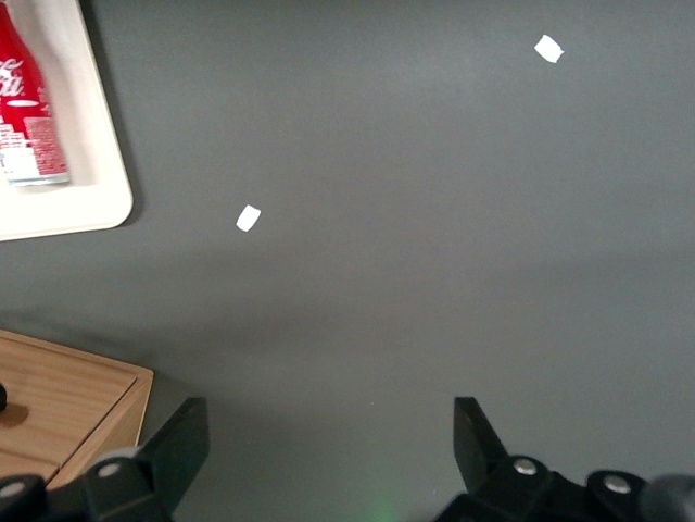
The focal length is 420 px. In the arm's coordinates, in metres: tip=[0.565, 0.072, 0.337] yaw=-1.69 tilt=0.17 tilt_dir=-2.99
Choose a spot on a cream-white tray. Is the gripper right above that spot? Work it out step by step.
Cream-white tray: pixel (95, 201)
Where the gripper would land: (331, 222)
Error right in the picture ≈ -0.264 m
Error up in the picture ≈ 0.033 m
Picture right, in the arm's axes = (cos(yaw), sin(yaw)) = (cos(-1.69), sin(-1.69)) = (-0.119, -0.993)
Picture up, in the arm's axes = (-sin(yaw), cos(yaw)) = (0.993, -0.119)
Move = error right * picture right + error up * picture up = -0.264 * (-0.119, -0.993) + 0.033 * (0.993, -0.119) = (0.064, 0.258) m
New position = tip + move = (0.565, 0.072) + (0.064, 0.258) = (0.629, 0.330) m
Distance to move = sqrt(0.064^2 + 0.258^2) = 0.266 m
Lined up (within 0.02 m)? 0.266 >= 0.02, so no
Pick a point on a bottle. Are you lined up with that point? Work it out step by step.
Bottle: pixel (33, 158)
Where the gripper would land: (331, 222)
Error right in the picture ≈ -0.300 m
Error up in the picture ≈ 0.082 m
Picture right, in the arm's axes = (cos(yaw), sin(yaw)) = (cos(-1.69), sin(-1.69)) = (-0.119, -0.993)
Picture up, in the arm's axes = (-sin(yaw), cos(yaw)) = (0.993, -0.119)
Move = error right * picture right + error up * picture up = -0.300 * (-0.119, -0.993) + 0.082 * (0.993, -0.119) = (0.117, 0.288) m
New position = tip + move = (0.565, 0.072) + (0.117, 0.288) = (0.682, 0.360) m
Distance to move = sqrt(0.117^2 + 0.288^2) = 0.311 m
Lined up (within 0.02 m)? 0.311 >= 0.02, so no
